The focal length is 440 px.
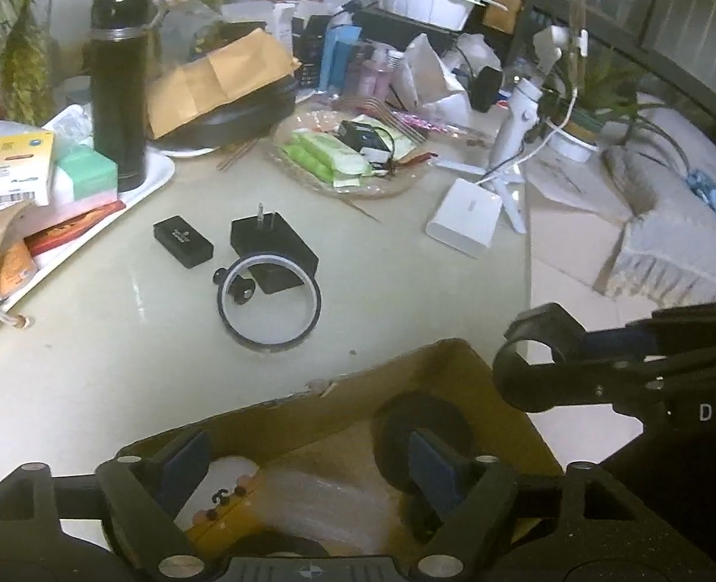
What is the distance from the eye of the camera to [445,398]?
31.2 cm

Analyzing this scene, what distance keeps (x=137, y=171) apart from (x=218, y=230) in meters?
0.136

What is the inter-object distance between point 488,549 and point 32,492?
9.4 cm

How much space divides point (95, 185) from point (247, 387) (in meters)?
0.277

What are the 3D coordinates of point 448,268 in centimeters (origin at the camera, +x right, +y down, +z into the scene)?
(10.3, -2.7, 49.5)

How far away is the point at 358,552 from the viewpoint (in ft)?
0.784

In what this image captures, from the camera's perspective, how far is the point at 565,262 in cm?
139.2

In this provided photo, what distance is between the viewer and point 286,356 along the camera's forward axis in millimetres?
350

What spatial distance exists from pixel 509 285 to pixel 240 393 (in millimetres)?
343

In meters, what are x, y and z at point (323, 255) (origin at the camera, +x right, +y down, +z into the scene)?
(-0.035, -0.038, 0.457)

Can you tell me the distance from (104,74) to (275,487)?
0.431m

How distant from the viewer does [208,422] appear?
0.210 metres

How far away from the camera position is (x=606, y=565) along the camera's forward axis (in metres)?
0.052

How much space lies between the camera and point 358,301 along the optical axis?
0.419 m

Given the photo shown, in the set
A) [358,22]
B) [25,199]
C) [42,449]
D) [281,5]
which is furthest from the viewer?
[358,22]

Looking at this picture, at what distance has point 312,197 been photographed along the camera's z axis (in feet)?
1.760

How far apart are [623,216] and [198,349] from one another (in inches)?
57.27

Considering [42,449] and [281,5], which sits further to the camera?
[281,5]

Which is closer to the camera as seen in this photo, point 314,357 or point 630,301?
point 314,357

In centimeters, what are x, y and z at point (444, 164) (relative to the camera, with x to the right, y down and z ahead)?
(14.2, -20.5, 68.0)

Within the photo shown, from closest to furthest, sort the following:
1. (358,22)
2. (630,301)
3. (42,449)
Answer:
1. (42,449)
2. (358,22)
3. (630,301)

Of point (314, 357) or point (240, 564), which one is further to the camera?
point (314, 357)

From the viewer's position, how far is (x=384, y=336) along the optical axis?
393 mm
